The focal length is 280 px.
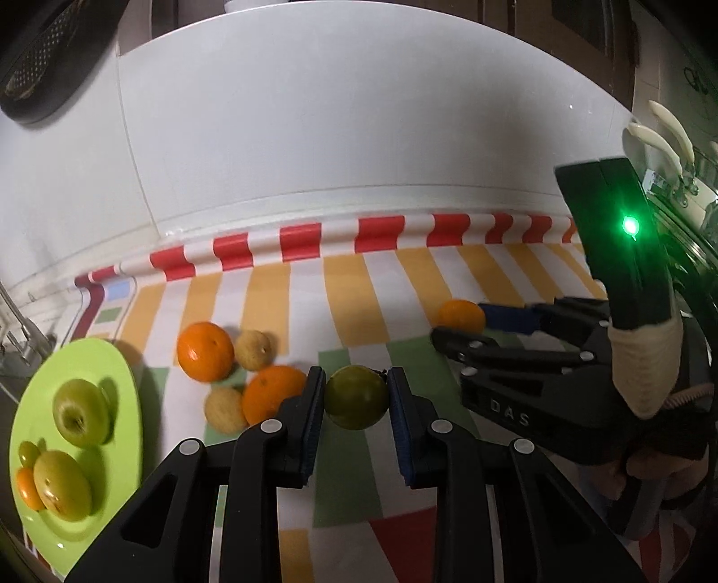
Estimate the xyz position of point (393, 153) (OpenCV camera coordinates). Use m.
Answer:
(0.035, -0.141, 0.228)

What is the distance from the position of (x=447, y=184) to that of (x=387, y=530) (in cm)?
29.8

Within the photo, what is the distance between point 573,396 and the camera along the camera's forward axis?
7.3 centimetres

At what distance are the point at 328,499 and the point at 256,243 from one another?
212mm

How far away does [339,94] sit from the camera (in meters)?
0.181

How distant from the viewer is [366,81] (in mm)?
175

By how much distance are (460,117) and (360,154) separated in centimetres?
10.7

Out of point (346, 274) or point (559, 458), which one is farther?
point (346, 274)

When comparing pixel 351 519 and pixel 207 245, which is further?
pixel 207 245

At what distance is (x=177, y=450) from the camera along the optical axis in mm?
60

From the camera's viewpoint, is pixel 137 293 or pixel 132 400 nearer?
pixel 132 400

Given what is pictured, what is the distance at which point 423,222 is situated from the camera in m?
0.253

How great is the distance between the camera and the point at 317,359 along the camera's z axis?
0.609 ft

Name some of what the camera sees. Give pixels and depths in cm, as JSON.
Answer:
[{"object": "dull green round fruit", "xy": [356, 396], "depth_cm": 10.6}, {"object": "striped cloth", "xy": [340, 287], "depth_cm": 23.8}]

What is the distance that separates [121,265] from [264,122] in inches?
8.09

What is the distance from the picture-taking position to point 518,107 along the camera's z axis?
19.6cm

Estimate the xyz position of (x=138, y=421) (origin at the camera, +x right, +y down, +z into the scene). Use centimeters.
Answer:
(-13.7, 7.4, 12.2)

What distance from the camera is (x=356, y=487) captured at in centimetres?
12.5
